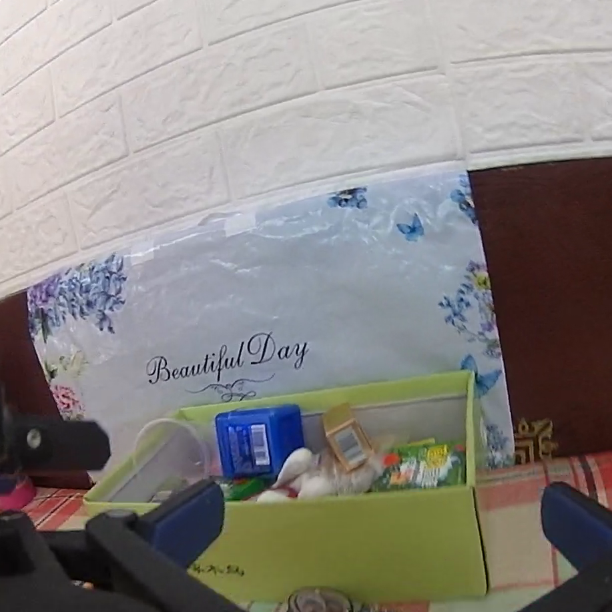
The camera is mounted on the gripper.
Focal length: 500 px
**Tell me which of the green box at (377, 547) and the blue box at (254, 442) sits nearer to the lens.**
the green box

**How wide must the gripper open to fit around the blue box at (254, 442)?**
70 millimetres

